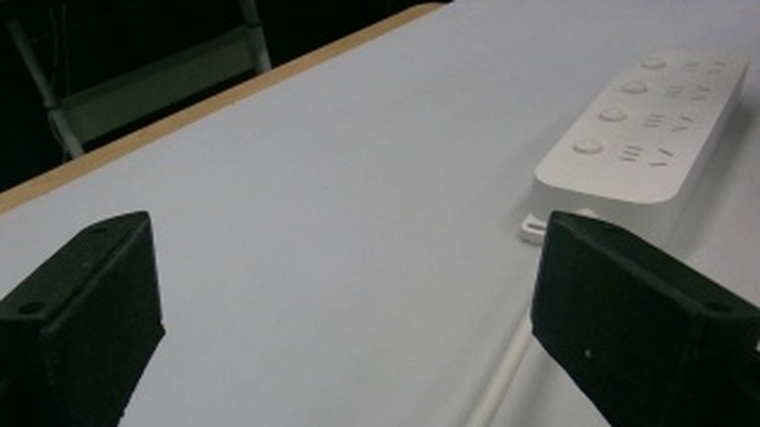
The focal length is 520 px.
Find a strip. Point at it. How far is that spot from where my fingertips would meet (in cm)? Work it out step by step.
Where the fingertips would meet: pixel (334, 243), depth ≈ 10.8 cm
Strip: pixel (648, 128), depth ≈ 29.8 cm
Forward = object depth − fingertip depth = 29.8 − 10.8 = 19.0 cm
Right of the fingertips ≈ 18.9 cm
Down from the fingertips ≈ -7.5 cm
Total distance = √(forward² + right² + down²) = √(19.0² + 18.9² + (-7.5)²) = 27.8 cm
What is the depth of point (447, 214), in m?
0.33
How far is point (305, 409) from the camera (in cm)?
23.2
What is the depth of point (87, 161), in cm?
52.9
